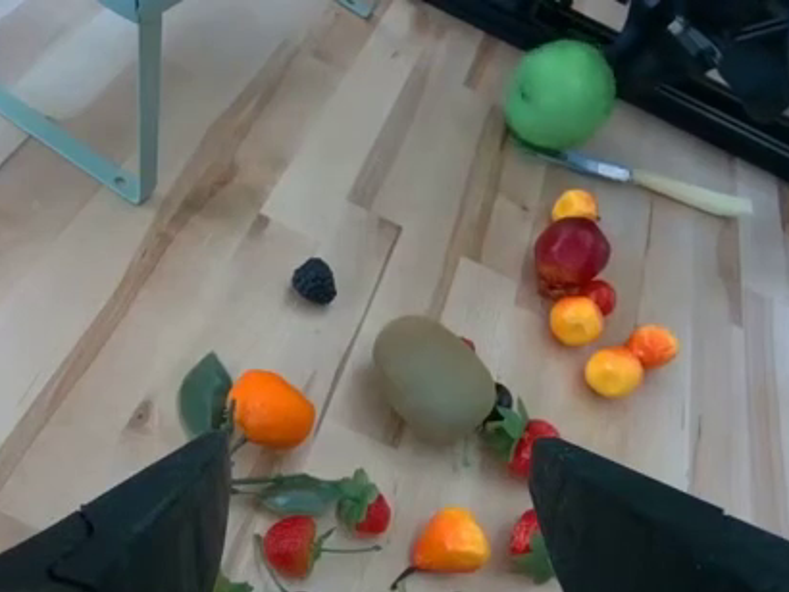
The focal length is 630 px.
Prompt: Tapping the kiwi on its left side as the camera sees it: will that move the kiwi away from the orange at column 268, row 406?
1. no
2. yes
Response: 2.

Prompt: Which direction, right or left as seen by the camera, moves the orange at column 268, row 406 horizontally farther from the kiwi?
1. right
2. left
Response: 2.

